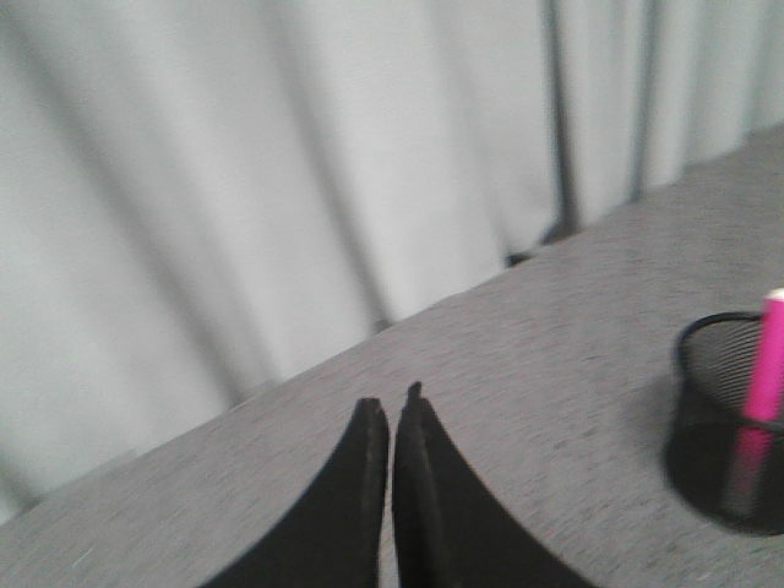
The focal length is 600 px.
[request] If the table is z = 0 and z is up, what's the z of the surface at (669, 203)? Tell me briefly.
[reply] Its height is 0mm.
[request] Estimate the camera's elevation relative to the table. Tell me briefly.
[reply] The camera is at 344mm.
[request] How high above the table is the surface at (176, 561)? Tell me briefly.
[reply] It's 0mm up.
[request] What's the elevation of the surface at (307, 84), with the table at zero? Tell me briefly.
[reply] It's 210mm up.
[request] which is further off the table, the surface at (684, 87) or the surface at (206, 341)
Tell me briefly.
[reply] The surface at (684, 87) is higher.
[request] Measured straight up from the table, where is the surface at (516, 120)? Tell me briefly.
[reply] It's 118mm up.
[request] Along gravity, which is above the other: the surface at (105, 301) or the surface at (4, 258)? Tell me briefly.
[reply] The surface at (4, 258) is higher.
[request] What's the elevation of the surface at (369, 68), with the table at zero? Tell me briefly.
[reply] It's 216mm up.
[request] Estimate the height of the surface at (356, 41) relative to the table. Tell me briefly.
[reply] It's 235mm up.
